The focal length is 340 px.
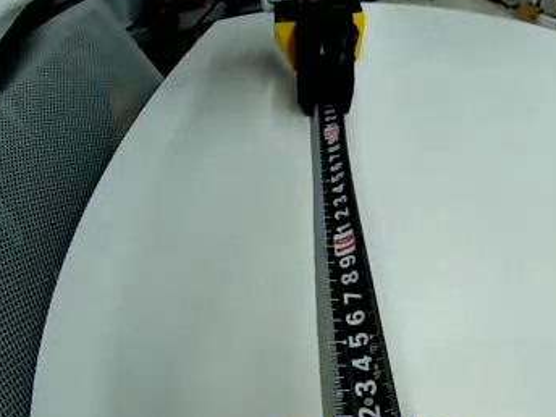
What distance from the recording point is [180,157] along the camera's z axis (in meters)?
0.250

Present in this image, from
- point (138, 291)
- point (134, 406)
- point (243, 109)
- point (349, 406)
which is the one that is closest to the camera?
point (349, 406)

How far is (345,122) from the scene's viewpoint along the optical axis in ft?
0.786

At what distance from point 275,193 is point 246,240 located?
0.037 metres

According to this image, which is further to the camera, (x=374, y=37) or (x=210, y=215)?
(x=374, y=37)

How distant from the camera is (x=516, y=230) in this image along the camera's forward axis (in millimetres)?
163

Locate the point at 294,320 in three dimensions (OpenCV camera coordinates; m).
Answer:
(0.007, 0.051, 0.152)

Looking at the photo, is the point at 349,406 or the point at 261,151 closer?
the point at 349,406

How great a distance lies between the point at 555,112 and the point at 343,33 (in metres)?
0.219

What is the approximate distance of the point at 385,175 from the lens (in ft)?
0.675

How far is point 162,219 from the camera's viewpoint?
0.691 ft

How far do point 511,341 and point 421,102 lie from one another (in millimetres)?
206

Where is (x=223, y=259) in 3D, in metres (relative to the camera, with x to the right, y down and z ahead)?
(-0.030, 0.026, 0.182)

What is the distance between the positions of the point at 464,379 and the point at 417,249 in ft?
0.235

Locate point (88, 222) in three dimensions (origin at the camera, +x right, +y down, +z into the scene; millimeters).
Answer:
(-141, 5, 224)

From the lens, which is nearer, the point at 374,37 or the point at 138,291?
the point at 138,291

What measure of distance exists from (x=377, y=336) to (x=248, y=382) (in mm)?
60

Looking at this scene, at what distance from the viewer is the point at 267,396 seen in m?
0.131

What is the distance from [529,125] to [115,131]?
39.6cm

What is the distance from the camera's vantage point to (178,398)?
0.445 feet

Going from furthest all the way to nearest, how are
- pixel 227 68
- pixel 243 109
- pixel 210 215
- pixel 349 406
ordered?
pixel 227 68, pixel 243 109, pixel 210 215, pixel 349 406

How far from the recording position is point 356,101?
26.8 centimetres

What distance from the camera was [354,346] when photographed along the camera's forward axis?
0.423 ft
